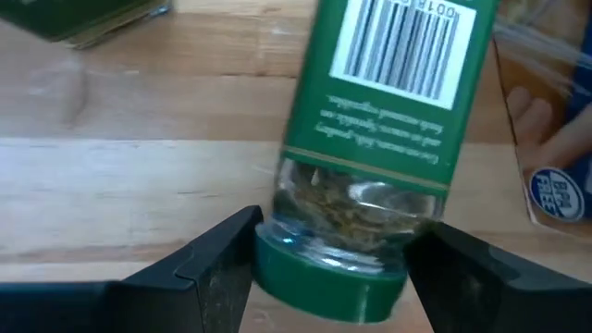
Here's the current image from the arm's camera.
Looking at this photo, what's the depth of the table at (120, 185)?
Around 10.5 cm
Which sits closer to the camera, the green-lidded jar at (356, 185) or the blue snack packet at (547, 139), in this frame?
The green-lidded jar
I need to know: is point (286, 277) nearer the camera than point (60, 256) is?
Yes
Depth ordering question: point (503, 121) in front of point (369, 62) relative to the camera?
No
